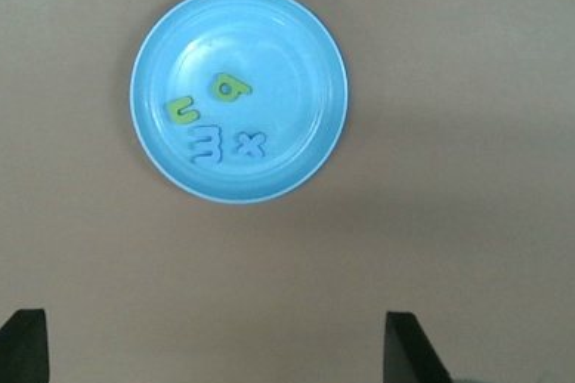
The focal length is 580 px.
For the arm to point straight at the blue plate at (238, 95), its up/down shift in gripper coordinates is 6 centimeters up.
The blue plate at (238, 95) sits 39 centimeters from the gripper's fingertips.
